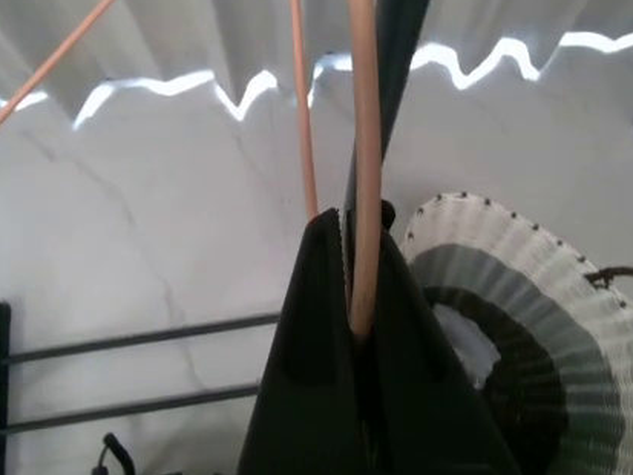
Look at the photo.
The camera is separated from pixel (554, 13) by 116.3 cm.
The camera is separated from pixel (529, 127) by 127.8 cm.
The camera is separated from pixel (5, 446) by 100.1 cm.
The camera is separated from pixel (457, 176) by 122.9 cm.
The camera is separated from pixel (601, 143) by 127.4 cm.
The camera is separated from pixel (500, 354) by 104.3 cm.
